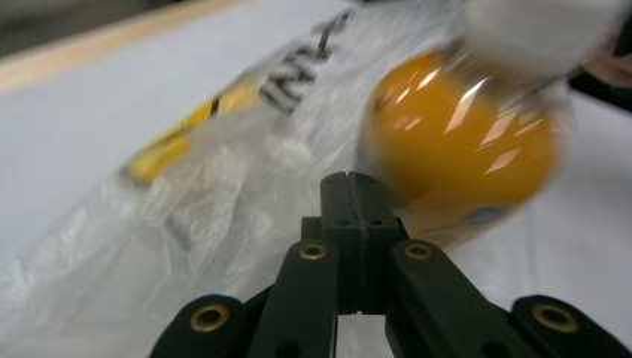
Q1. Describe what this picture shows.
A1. A dark gripper points toward a crinkled clear plastic bag and a blurry, shiny orange container with a white top, on a white surface.

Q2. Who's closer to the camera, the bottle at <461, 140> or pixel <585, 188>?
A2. the bottle at <461, 140>

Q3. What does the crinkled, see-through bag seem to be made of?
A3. It seems to be made of thin clear plastic.

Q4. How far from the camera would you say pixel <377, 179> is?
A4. 4.2 inches

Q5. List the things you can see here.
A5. gripper, clear plastic bag, orange container with white top, white surface

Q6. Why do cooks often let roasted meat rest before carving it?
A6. Resting helps the meat hold on to more of its juices when it is cut.

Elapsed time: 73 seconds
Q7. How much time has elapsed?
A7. 73 seconds have elapsed.

